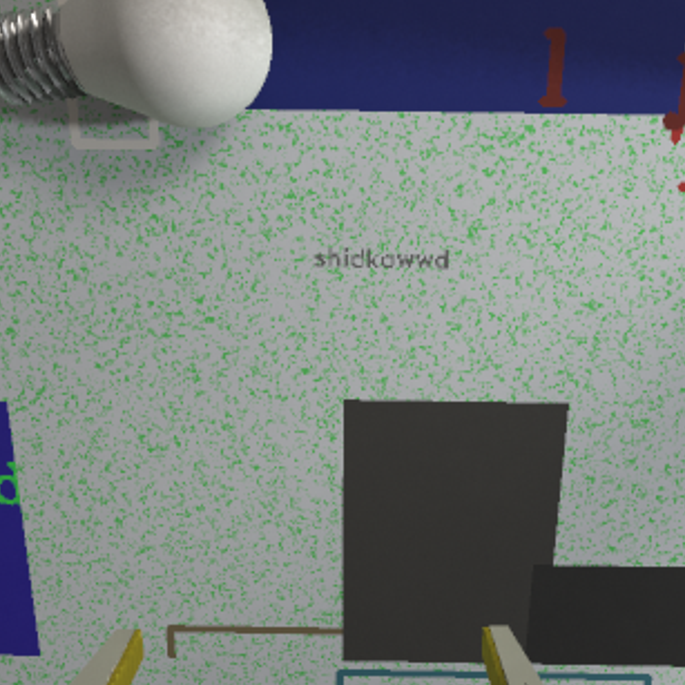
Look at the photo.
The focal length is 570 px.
Find the distance between the bulb at 141,36 and the camera. I need it in cm. Just the number.
15.4
In this picture, how far from the camera is the surface at 338,351? I need it in cm. Just the number.
22.4
How far apart are the surface at 338,351 and the bulb at 141,36 in real space, point to point? I need it in cm. Just the number.
12.1
